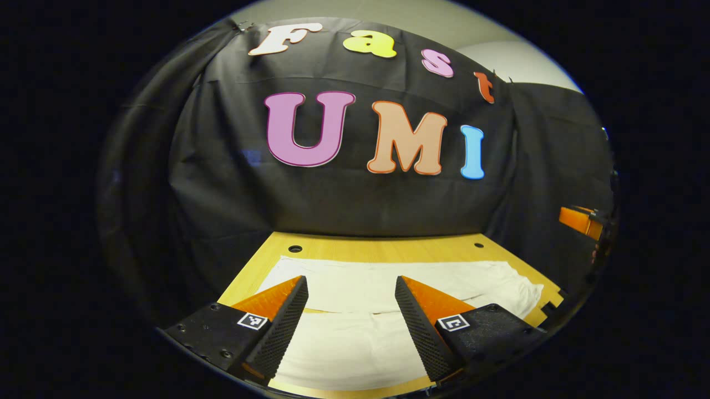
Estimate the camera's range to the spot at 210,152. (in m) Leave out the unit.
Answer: 0.494
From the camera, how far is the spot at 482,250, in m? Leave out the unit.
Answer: 0.569
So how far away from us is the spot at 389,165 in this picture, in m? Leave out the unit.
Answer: 0.612
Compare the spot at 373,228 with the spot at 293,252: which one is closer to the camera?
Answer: spot at 293,252
